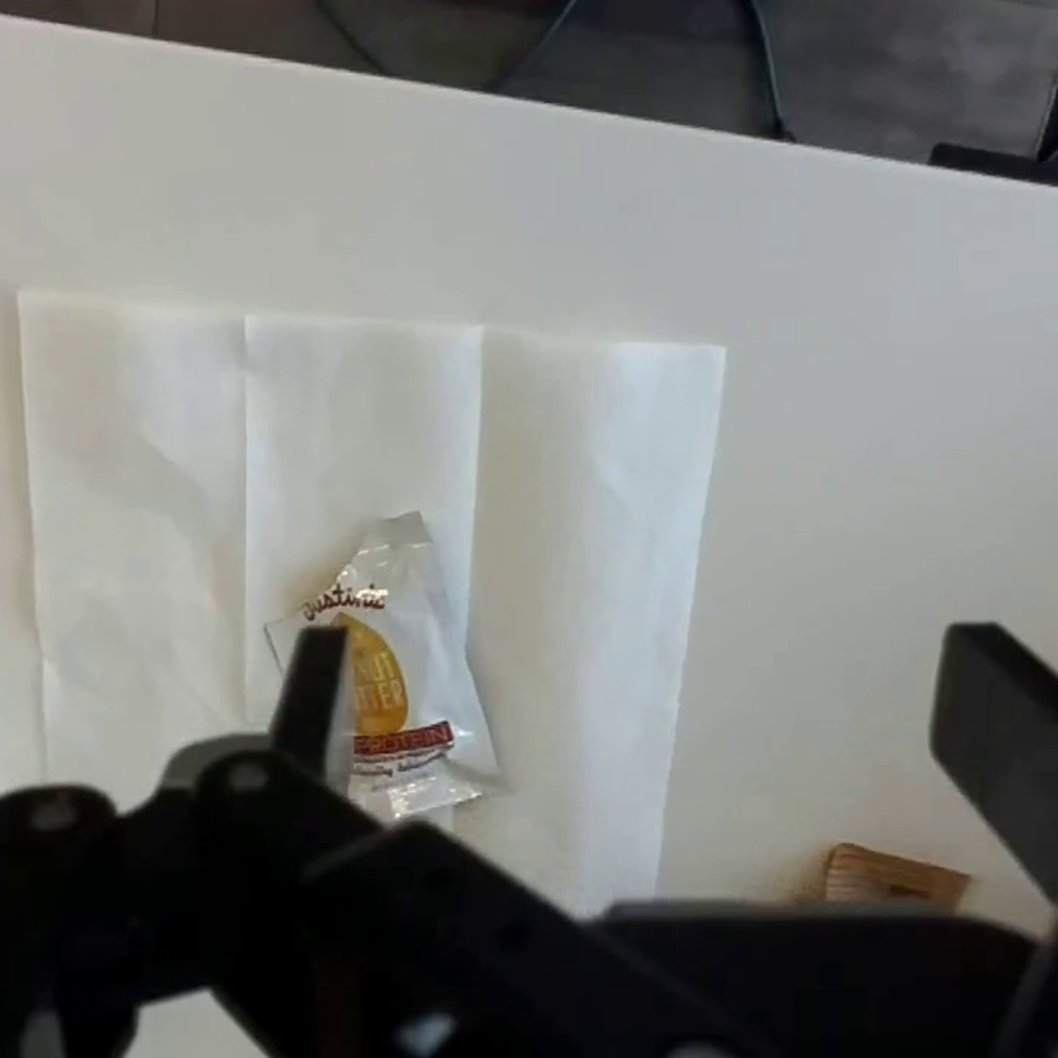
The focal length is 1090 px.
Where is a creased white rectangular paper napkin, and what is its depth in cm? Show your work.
Position in the image: (599, 411)
Opposite edges: (472, 616), (686, 632)
Apparent span = sqrt((686 - 472)**2 + (632 - 616)**2) = 215 px
Real span ~ 7.5 cm
Depth = focal length * real span / apparent span = 1090 * 7.5 / 215 = 38.0 cm
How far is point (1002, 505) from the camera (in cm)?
35.9
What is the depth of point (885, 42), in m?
1.15
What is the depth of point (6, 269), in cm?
37.3
